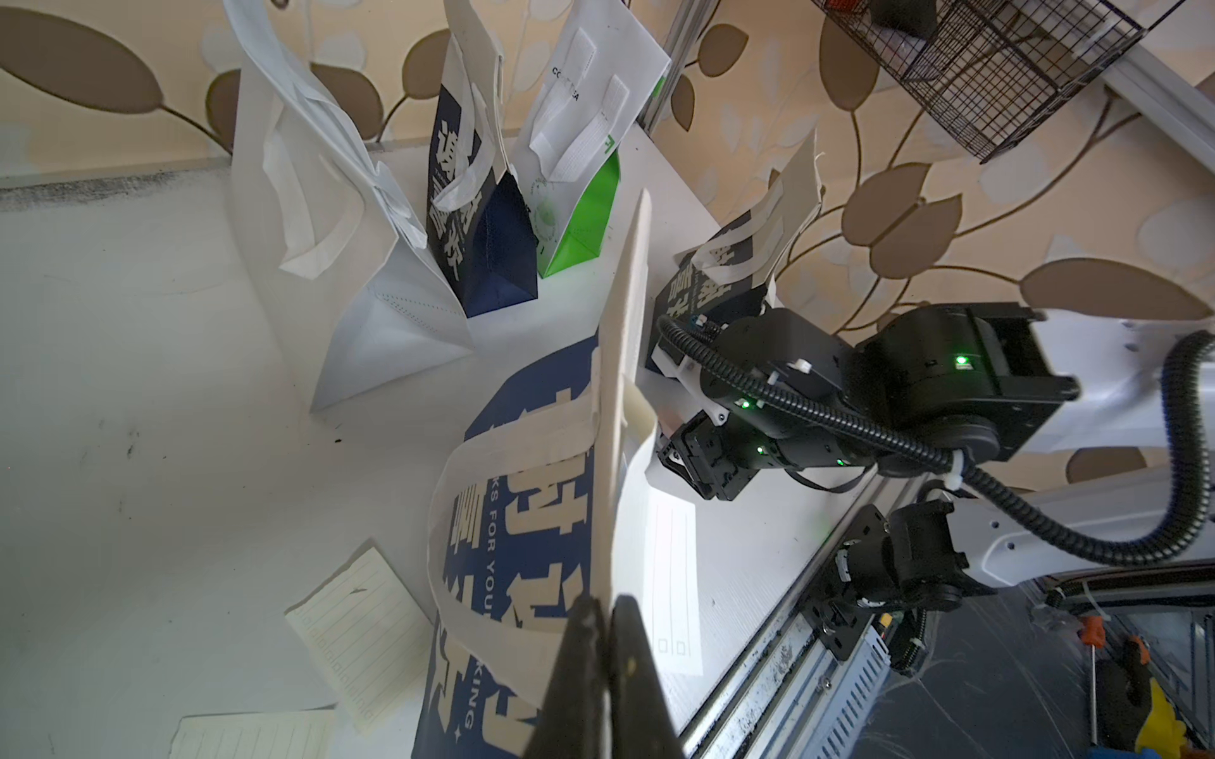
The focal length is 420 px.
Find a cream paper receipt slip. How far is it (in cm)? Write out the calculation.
Location: (361, 623)
Opposite edges: (329, 580), (411, 701)
Span in pixels = √((411 - 329)² + (701 - 580)²) = 146 px
Real span ≈ 10.6 cm
Distance from the camera = focal length · real span / span in pixels = 420 · 10.6 / 146 = 30.5 cm
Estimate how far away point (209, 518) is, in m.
0.322
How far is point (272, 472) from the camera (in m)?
0.350
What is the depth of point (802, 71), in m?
0.645
